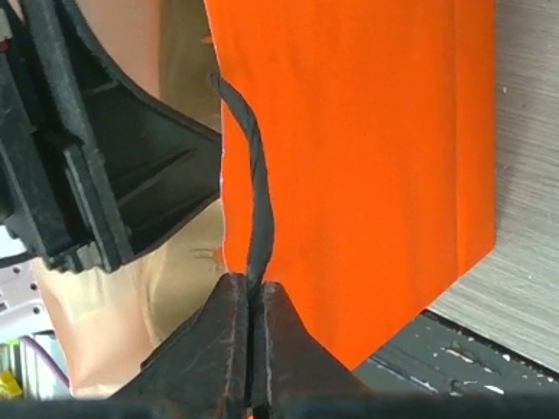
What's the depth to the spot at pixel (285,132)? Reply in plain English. About 21.4 centimeters.
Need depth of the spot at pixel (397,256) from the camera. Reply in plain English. 30.0 centimeters.
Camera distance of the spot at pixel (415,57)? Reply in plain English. About 28.7 centimeters.
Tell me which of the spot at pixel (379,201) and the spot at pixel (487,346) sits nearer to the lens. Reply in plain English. That would be the spot at pixel (379,201).
